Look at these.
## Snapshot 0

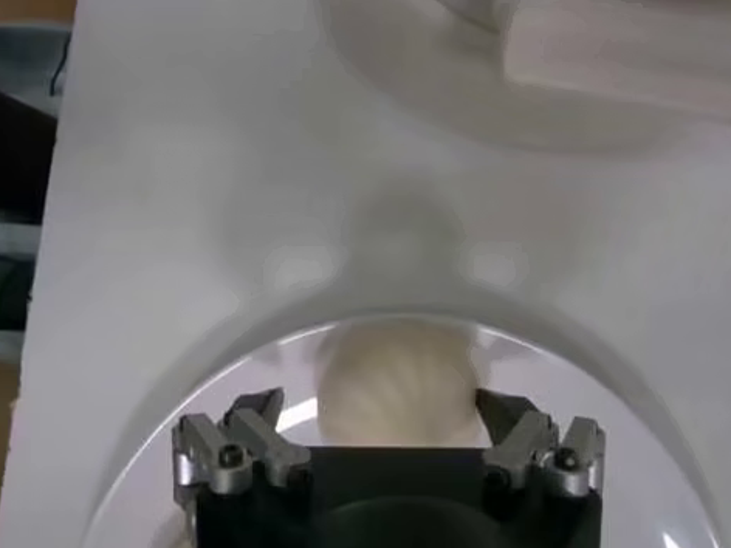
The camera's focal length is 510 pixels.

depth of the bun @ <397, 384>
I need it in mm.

249

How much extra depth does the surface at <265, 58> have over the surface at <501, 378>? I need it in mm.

44

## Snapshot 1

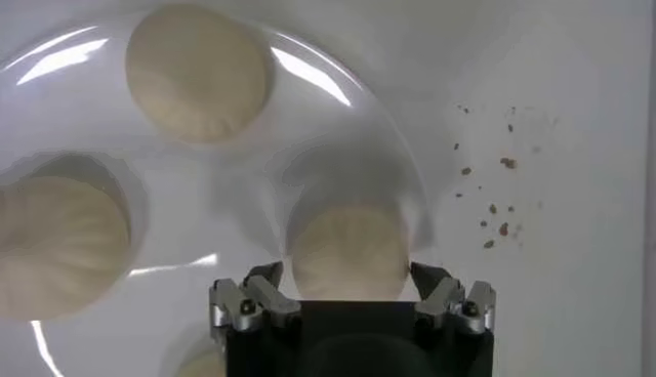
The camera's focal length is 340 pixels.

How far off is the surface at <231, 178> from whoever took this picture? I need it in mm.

229

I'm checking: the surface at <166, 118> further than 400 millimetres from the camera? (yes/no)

no

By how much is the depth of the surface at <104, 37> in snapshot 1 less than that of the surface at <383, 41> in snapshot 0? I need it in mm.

102

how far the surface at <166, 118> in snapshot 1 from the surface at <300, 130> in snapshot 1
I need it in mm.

87

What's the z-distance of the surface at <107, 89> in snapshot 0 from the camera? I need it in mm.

291

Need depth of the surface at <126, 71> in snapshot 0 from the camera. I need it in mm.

293

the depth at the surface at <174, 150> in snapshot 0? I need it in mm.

286

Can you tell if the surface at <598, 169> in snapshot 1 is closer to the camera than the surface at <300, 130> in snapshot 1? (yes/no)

no

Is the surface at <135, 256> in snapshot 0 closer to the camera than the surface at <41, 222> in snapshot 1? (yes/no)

no

